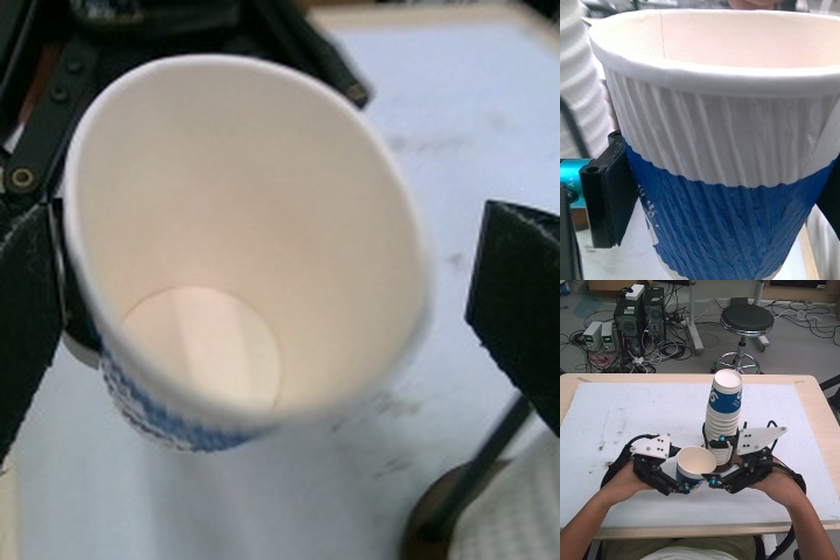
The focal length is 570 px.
Query: what is distance of the cup at (243, 282) to the camera
Report lengths in cm. No need to be exact. Say it as you would aloud.
Result: Fifteen centimetres
Query: Out of the spot at pixel (355, 334) and the spot at pixel (277, 29), which one is the farther away?
Result: The spot at pixel (277, 29)
Query: Which object has the greater depth, the spot at pixel (519, 402) or the spot at pixel (193, 225)?
Result: The spot at pixel (519, 402)
Query: How far back from the lens is the spot at pixel (160, 290), in cm? No need to be exact. Say it as you would aloud.
Result: Fifteen centimetres
Query: Tell me the distance from the viewpoint to the spot at pixel (95, 378). Report lengths in cm. No need to be exact. Say it as you would aloud.
Result: Twenty-seven centimetres
